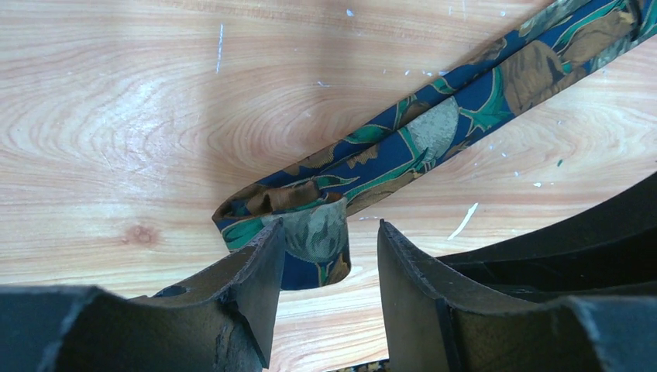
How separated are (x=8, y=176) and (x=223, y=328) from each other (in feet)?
0.515

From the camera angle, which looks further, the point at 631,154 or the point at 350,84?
the point at 631,154

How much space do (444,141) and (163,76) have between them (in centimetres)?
15.7

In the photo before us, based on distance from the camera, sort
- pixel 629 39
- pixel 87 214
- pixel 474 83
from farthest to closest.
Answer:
pixel 629 39, pixel 474 83, pixel 87 214

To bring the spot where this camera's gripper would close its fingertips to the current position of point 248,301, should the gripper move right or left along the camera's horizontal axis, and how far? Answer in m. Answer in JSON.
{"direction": "left", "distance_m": 0.020}

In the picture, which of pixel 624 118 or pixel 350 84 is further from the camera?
pixel 624 118

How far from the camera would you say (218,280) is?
0.082 meters

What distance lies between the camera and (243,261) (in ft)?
0.312

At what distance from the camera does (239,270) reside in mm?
89

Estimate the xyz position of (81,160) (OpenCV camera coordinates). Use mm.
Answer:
(-120, -14, 157)

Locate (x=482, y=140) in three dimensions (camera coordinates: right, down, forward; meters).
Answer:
(0.103, -0.034, 0.232)

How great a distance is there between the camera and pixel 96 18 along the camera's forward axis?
5.70 inches

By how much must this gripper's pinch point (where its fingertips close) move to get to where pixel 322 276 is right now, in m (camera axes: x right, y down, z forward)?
(-0.004, 0.023, 0.004)

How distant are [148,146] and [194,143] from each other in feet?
0.071

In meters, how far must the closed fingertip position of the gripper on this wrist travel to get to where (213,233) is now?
0.077

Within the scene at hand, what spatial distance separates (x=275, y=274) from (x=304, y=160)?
0.084 meters

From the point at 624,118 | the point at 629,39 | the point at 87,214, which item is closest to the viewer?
the point at 87,214

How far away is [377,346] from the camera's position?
0.826ft

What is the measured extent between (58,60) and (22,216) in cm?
7.5

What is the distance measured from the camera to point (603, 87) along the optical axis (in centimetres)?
25.7

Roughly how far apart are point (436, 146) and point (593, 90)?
155mm

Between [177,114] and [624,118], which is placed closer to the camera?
[177,114]

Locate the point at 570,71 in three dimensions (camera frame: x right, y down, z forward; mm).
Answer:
(161, -80, 225)

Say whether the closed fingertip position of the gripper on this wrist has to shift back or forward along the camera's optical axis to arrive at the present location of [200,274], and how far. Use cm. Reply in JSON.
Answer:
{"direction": "back", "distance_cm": 6.2}

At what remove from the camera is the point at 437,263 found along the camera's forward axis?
0.097m

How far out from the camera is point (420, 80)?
0.669 ft

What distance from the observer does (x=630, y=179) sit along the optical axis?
29.9cm
